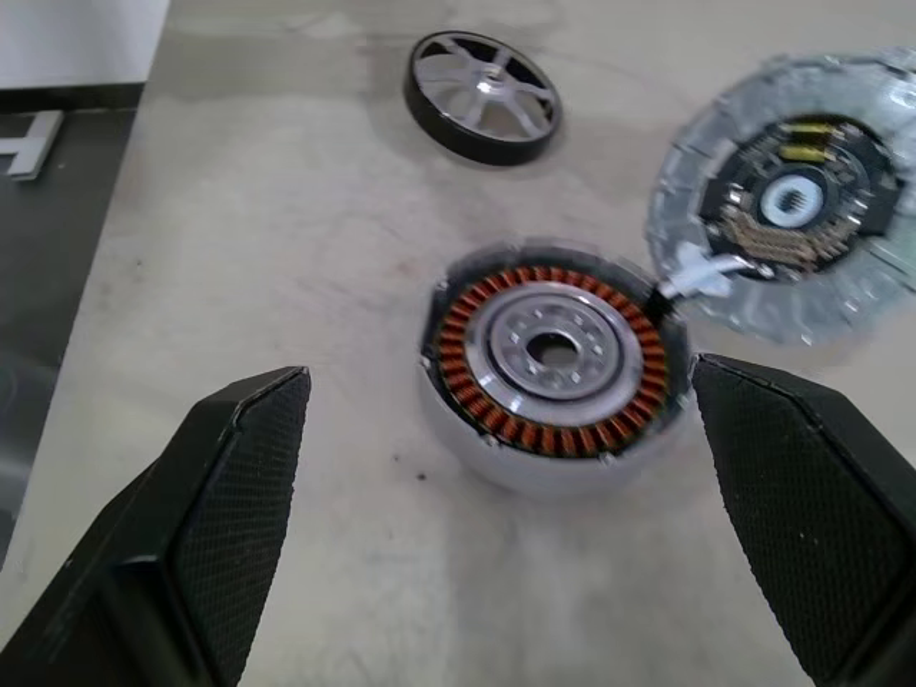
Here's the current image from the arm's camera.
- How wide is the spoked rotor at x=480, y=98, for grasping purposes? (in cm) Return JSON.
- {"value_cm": 8}
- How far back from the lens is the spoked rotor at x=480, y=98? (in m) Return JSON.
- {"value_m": 0.28}
